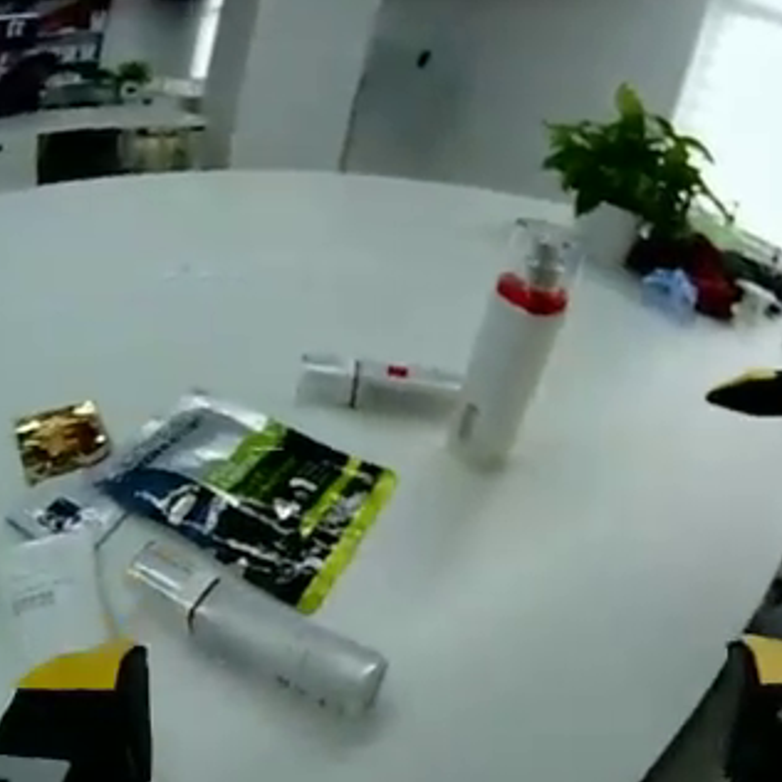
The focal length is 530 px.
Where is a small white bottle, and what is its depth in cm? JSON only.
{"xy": [528, 305], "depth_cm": 29.3}
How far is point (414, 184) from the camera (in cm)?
124.1
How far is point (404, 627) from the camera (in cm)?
24.4
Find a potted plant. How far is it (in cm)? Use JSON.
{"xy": [632, 174], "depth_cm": 84.5}
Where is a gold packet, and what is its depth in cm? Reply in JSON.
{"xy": [60, 441], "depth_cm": 27.6}
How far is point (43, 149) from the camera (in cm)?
159.0
